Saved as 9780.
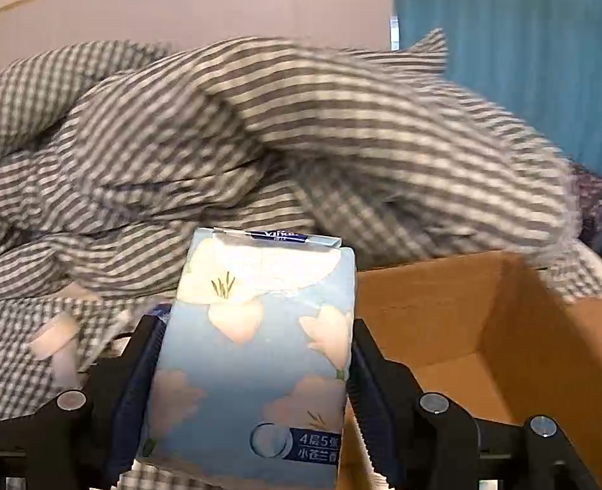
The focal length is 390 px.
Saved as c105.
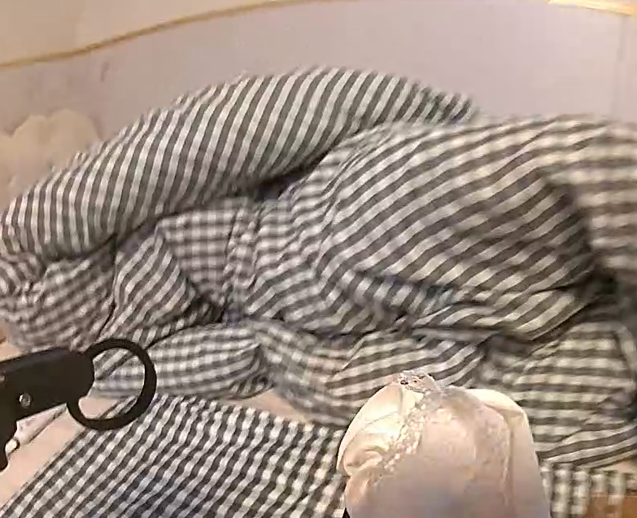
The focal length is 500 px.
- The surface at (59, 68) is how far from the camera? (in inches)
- 62.3 inches
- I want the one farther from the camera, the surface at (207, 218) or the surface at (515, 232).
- the surface at (207, 218)
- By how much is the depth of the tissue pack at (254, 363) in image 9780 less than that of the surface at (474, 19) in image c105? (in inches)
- 40.9 inches
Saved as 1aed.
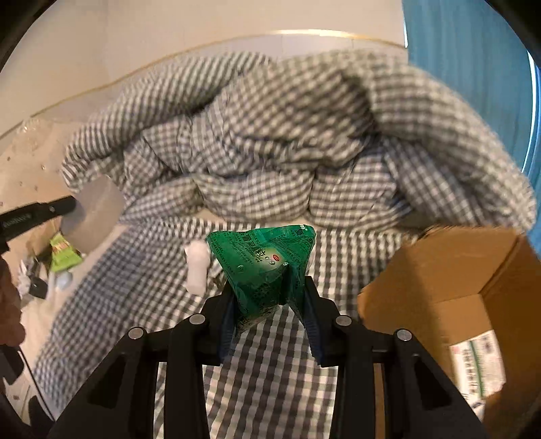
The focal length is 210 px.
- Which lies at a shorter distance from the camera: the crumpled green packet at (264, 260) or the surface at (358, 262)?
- the crumpled green packet at (264, 260)
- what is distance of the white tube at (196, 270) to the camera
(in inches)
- 12.9 inches
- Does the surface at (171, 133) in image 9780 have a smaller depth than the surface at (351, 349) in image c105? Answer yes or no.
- yes
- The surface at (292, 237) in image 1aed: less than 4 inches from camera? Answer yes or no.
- no
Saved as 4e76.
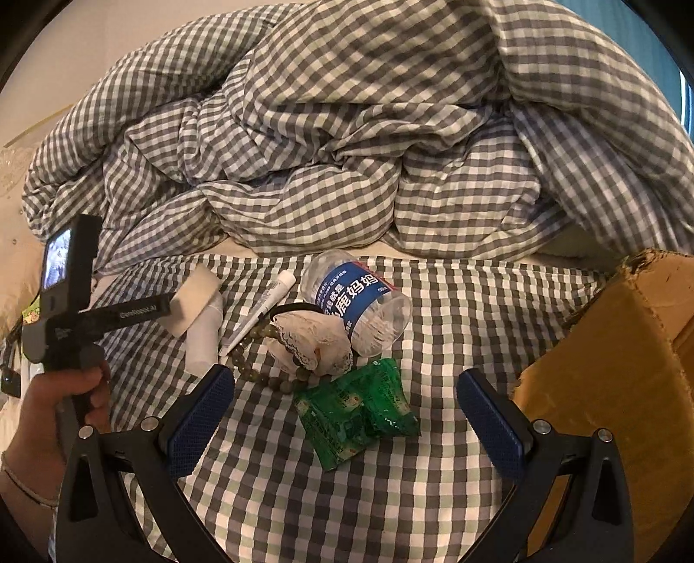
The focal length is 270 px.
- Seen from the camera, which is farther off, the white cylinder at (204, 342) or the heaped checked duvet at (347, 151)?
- the heaped checked duvet
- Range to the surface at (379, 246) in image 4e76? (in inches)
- 13.1 inches
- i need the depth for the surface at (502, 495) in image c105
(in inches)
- 2.9 inches
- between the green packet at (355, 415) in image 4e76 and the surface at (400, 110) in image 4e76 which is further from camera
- the surface at (400, 110) in image 4e76
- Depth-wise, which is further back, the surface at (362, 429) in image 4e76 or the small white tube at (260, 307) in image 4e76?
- the small white tube at (260, 307) in image 4e76
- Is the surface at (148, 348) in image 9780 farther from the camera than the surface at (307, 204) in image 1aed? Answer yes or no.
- no
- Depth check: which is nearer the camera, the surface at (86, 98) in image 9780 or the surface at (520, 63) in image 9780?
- the surface at (86, 98) in image 9780
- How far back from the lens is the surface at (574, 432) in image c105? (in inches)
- 16.6 inches
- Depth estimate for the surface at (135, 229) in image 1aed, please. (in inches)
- 17.7 inches
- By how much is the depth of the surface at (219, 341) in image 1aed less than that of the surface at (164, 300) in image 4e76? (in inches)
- 5.1 inches
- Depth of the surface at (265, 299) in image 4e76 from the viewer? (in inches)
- 10.3 inches
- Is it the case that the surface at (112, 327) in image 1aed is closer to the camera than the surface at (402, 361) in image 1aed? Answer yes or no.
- no
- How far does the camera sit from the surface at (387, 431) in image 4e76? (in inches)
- 6.5 inches
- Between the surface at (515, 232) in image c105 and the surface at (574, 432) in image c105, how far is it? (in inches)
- 8.2 inches
